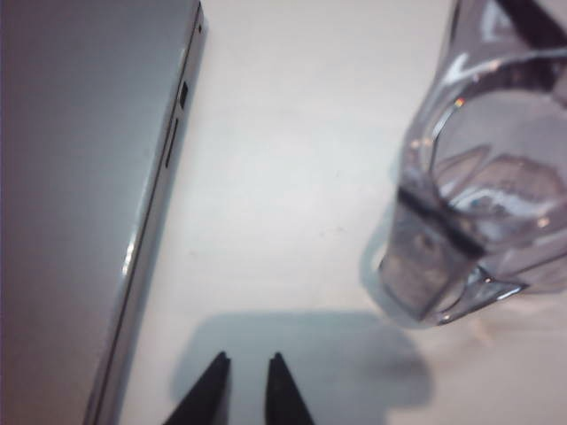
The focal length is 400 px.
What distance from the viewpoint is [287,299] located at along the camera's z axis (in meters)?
0.15

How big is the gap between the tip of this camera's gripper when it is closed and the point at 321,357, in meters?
0.05

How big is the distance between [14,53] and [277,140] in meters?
0.14

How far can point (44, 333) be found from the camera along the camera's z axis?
0.13 m

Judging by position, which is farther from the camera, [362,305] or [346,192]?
[346,192]

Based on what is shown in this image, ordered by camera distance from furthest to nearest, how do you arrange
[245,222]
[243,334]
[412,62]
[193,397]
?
1. [412,62]
2. [245,222]
3. [243,334]
4. [193,397]

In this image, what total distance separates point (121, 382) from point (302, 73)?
0.504 ft

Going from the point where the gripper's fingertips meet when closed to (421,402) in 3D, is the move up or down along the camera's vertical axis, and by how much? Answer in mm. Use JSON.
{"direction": "down", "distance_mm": 23}

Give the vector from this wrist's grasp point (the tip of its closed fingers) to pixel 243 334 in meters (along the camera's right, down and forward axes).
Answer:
(-0.007, 0.006, 0.047)

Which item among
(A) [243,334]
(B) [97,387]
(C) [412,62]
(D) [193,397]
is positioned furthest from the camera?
(C) [412,62]

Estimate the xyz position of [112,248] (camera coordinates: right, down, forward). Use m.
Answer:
(-0.062, 0.013, 0.142)

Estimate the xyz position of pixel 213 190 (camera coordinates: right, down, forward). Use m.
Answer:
(-0.032, -0.009, 0.172)

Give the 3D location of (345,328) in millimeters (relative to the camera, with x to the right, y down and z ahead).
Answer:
(20, 41, 140)

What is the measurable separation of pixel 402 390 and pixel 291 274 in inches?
2.11

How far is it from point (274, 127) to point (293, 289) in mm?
77

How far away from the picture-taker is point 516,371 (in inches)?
5.10

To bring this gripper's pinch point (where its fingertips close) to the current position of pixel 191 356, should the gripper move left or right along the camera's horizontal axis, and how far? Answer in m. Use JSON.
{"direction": "left", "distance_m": 0.025}

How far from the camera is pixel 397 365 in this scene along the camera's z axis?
0.13 meters

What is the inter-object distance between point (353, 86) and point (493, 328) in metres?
0.12

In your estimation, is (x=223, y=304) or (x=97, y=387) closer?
(x=97, y=387)

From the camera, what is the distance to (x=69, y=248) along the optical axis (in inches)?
5.64

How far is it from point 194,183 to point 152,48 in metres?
0.07

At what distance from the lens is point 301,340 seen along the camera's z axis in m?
0.14

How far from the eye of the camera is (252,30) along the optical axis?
21.7 centimetres

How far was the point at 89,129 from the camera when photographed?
0.552 feet

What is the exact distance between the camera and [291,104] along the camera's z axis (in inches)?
7.48
